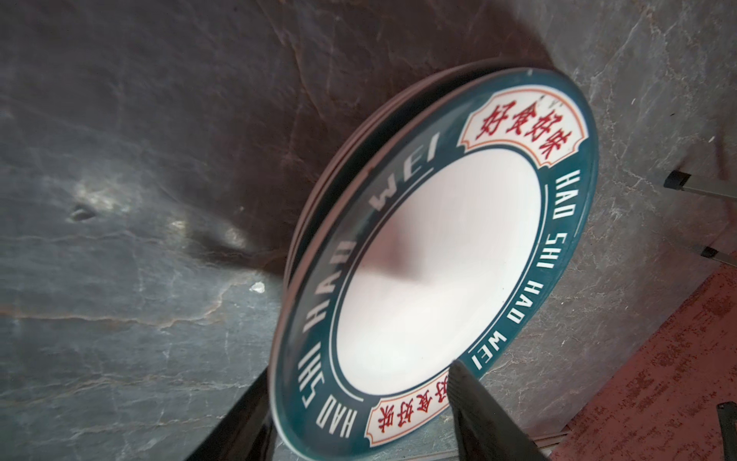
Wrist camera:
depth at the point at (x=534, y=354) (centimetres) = 30.8
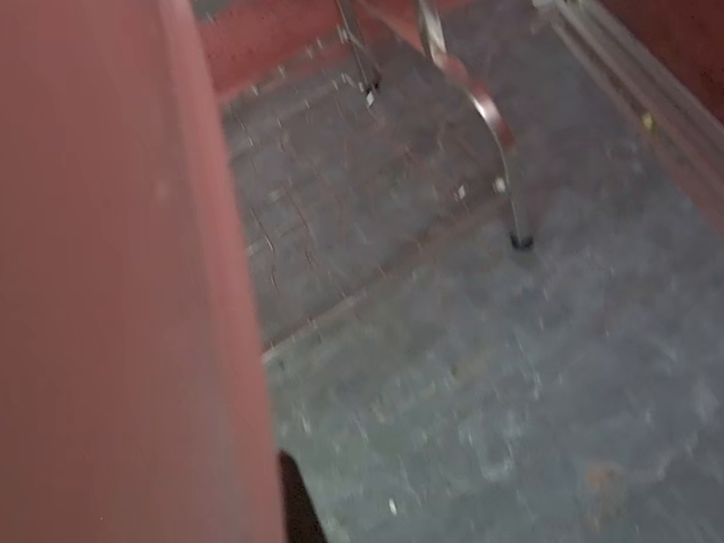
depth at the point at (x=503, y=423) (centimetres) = 46.0
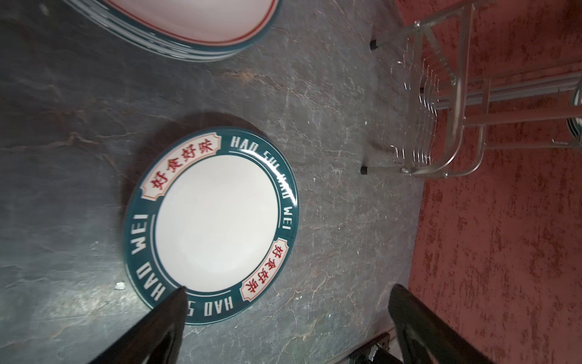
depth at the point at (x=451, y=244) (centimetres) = 68.2
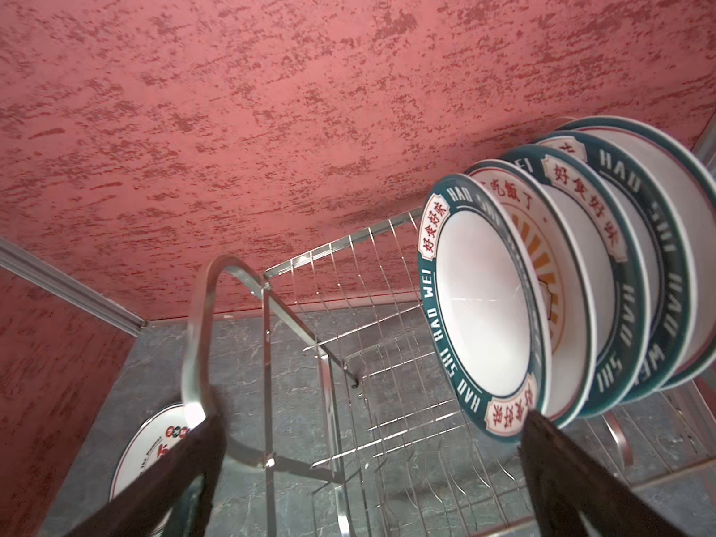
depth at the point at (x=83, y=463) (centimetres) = 66.4
